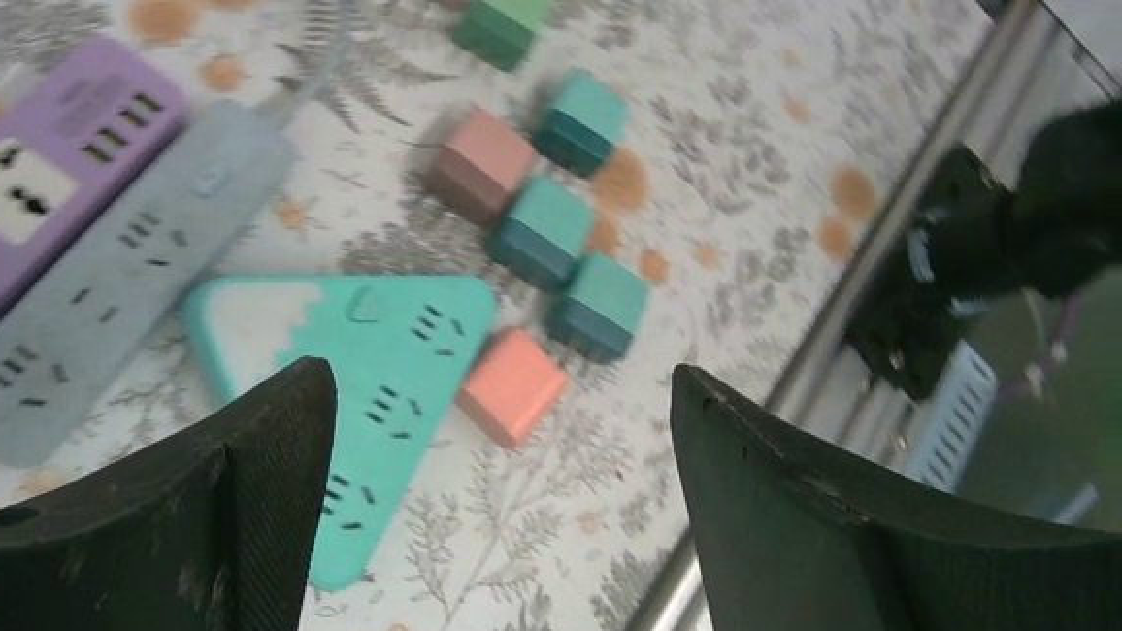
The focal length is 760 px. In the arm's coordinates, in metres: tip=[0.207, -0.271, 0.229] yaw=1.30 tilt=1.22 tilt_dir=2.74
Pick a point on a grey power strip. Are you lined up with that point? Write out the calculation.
Grey power strip: pixel (37, 375)
Where the gripper would land if lowered straight down: (350, 460)
Gap right in the image: about -0.122 m
Gap up in the image: about 0.026 m
Image right, in the arm's axes = (cos(yaw), sin(yaw)) = (cos(1.30), sin(1.30)) = (0.267, 0.964)
Image up, in the arm's axes = (-sin(yaw), cos(yaw)) = (-0.964, 0.267)
Move = gap right * image right + gap up * image up = -0.122 * (0.267, 0.964) + 0.026 * (-0.964, 0.267) = (-0.058, -0.111) m
Goal = tip + move = (0.207, -0.271) + (-0.058, -0.111) = (0.149, -0.382) m
Length of the move = sqrt((-0.058)^2 + (-0.111)^2) = 0.125 m
Lined up (within 0.02 m)? 0.125 >= 0.02, so no
